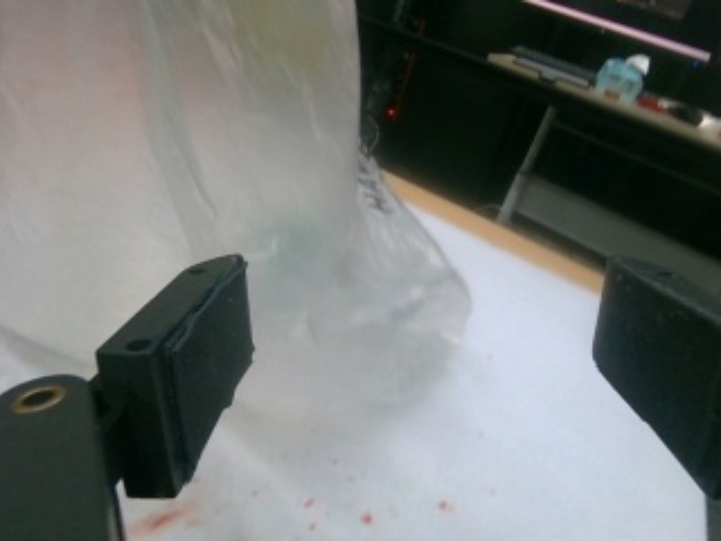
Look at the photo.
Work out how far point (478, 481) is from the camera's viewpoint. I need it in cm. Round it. It's 25 cm away.
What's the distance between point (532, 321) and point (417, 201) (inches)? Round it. It's about 9 in.
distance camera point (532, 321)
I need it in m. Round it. Somewhere near 0.38 m.
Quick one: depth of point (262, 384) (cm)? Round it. 27 cm, roughly.
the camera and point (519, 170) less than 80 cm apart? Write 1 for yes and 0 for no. 0
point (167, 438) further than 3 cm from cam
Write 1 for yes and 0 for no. 1
